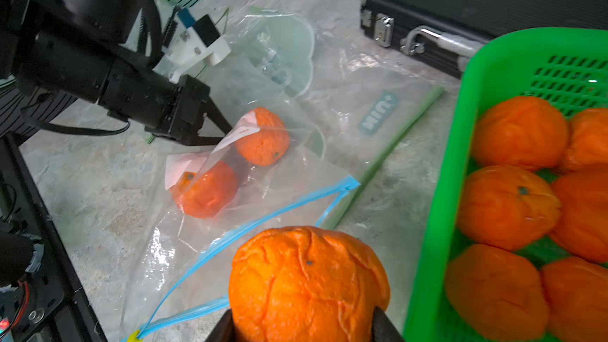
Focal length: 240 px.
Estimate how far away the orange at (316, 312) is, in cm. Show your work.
True span ≈ 5.0 cm
Edge pixels: (232, 312), (373, 312)
Apparent span = 373 - 232 = 141 px
Depth = focal length · true span / apparent span = 240 · 5.0 / 141 = 8.5 cm
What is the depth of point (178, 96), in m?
0.251
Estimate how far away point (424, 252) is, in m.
0.166
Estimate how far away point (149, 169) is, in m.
0.364
